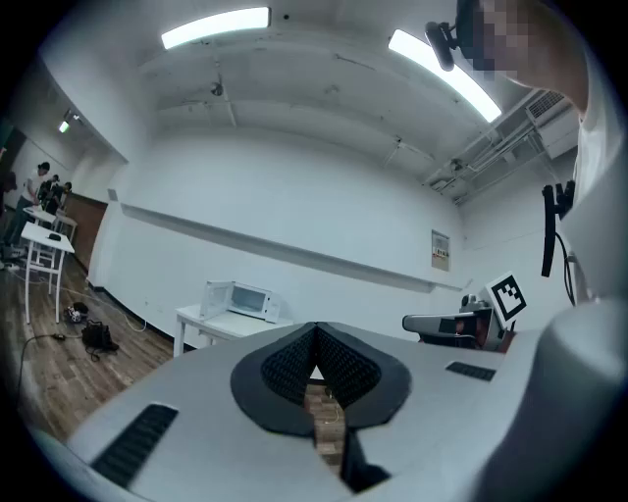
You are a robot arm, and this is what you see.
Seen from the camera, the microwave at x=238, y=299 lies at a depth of 4.4 feet.
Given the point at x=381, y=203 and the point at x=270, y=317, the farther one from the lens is the point at x=381, y=203.
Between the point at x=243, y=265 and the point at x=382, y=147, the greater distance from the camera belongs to the point at x=382, y=147.
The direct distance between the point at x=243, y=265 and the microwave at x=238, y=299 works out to 1.2 feet.
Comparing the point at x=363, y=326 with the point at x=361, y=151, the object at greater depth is the point at x=361, y=151.
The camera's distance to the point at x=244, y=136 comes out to 5.6 feet.
